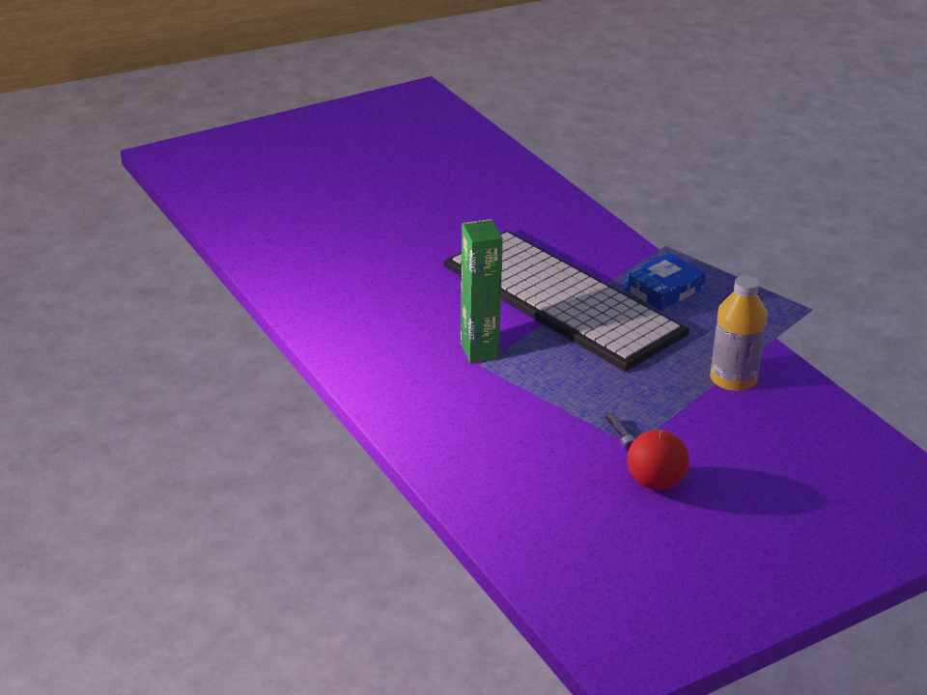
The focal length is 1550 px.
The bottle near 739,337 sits 1.99 meters from the camera.
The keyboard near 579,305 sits 2.17 meters from the camera.
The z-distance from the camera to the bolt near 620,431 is 1.94 meters.
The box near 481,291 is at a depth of 2.02 meters.
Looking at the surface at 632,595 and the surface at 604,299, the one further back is the surface at 604,299.
